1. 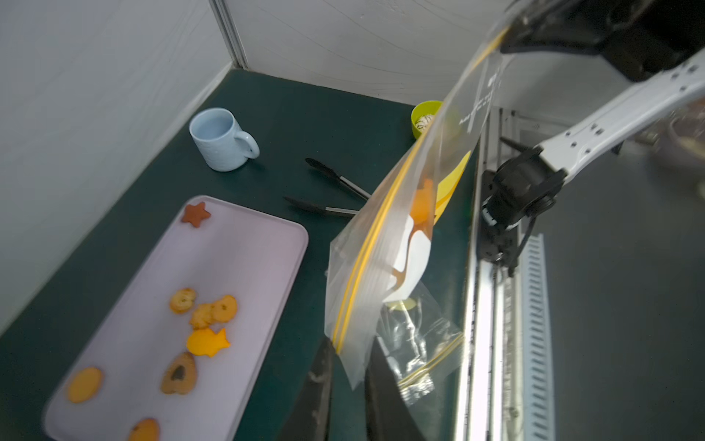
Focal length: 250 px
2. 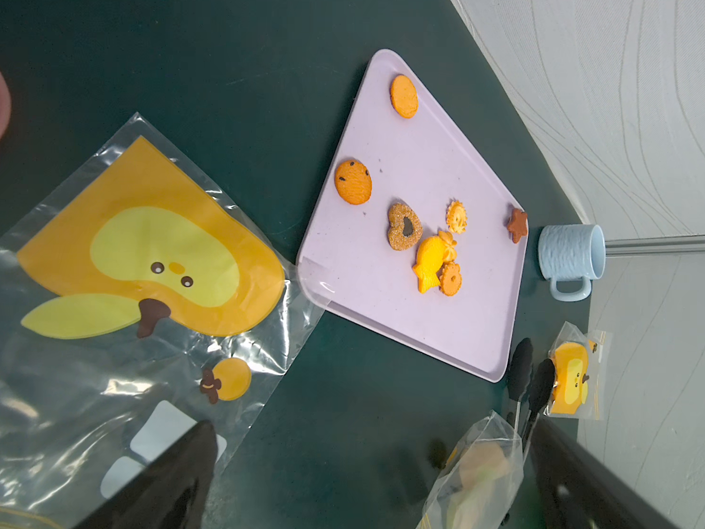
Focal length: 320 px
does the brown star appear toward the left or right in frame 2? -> Right
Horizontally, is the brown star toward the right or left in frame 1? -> Left
